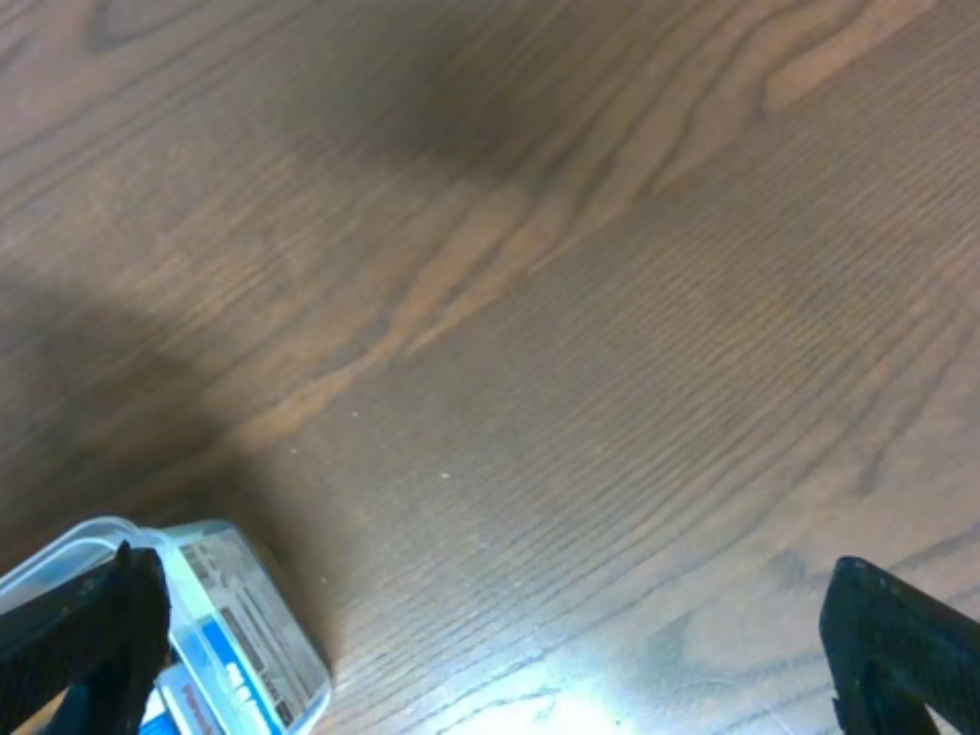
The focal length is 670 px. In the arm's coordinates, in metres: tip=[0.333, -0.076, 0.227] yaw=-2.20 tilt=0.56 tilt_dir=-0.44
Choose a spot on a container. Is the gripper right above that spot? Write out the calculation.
Container: pixel (243, 682)
Spot straight below the gripper: (549, 492)
Gap right in the image ≈ -0.123 m
Gap up in the image ≈ -0.076 m
Image right, in the arm's axes = (cos(yaw), sin(yaw)) = (cos(-2.20), sin(-2.20)) = (-0.589, -0.808)
Image up, in the arm's axes = (-sin(yaw), cos(yaw)) = (0.808, -0.589)
Move = gap right × image right + gap up × image up = -0.123 × (-0.589, -0.808) + (-0.076) × (0.808, -0.589) = (0.011, 0.144) m
Goal = tip + move = (0.333, -0.076) + (0.011, 0.144) = (0.344, 0.068) m
Distance to move = √(0.011² + 0.144²) = 0.144 m
Lined up (within 0.02 m)? 0.144 ≥ 0.02, so no
